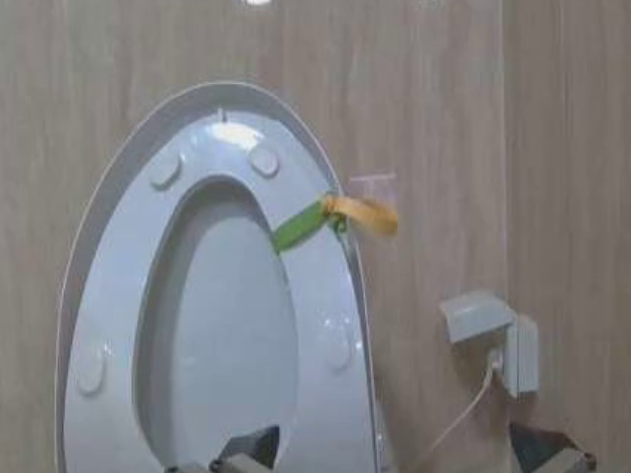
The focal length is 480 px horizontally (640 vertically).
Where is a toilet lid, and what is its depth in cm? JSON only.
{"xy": [201, 337], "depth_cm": 63.3}
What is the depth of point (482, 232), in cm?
94.1
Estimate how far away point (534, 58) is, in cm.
76.8
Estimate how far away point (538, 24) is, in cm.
75.0
